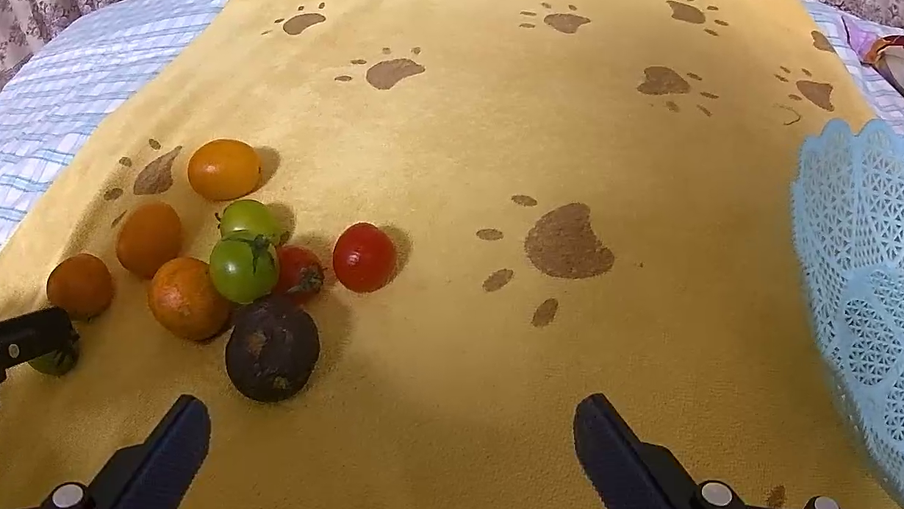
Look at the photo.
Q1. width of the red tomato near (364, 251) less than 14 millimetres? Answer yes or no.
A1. No.

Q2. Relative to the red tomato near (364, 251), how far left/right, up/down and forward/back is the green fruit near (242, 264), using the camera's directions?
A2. 46 millimetres to the left / 6 millimetres down / 16 millimetres back.

